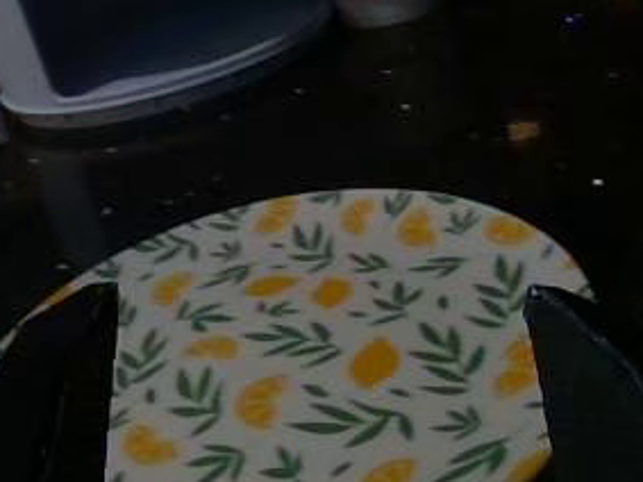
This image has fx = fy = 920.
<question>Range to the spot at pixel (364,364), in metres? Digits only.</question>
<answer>0.270</answer>
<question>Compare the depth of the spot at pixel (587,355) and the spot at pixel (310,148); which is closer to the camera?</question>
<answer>spot at pixel (587,355)</answer>
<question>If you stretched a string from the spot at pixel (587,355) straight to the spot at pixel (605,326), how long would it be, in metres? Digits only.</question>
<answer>0.004</answer>
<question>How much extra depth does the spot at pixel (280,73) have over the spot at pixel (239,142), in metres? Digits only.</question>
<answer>0.072</answer>
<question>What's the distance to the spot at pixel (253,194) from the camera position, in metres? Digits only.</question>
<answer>0.392</answer>
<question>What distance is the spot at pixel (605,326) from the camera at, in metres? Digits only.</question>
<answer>0.098</answer>
